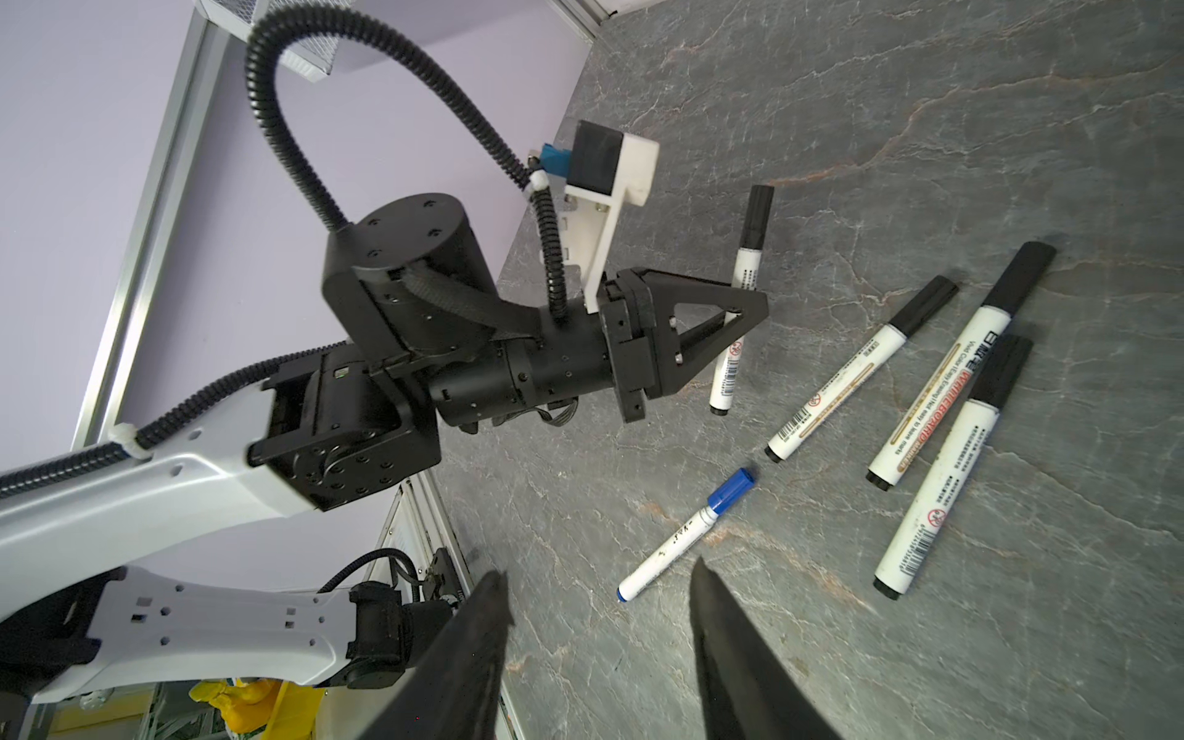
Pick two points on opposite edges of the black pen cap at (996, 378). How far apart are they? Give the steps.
Real span ≈ 3.4 cm
Opposite edges: (985, 402), (1018, 336)
Apparent span = sqrt((1018 - 985)^2 + (402 - 336)^2) = 74 px
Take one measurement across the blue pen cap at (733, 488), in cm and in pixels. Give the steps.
Real span ≈ 3.5 cm
Opposite edges: (712, 508), (750, 474)
Apparent span = sqrt((750 - 712)^2 + (508 - 474)^2) = 51 px
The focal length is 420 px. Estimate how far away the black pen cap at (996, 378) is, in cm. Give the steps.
Depth = focal length * real span / apparent span = 420 * 3.4 / 74 = 19.3 cm
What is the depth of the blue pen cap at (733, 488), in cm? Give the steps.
Depth = focal length * real span / apparent span = 420 * 3.5 / 51 = 28.8 cm
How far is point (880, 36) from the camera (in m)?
0.296
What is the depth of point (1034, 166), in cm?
22.0
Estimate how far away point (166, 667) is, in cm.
29.6
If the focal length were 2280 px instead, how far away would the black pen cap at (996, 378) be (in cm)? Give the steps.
Depth = focal length * real span / apparent span = 2280 * 3.4 / 74 = 104.8 cm
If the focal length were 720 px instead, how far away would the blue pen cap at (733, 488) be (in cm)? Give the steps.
Depth = focal length * real span / apparent span = 720 * 3.5 / 51 = 49.4 cm
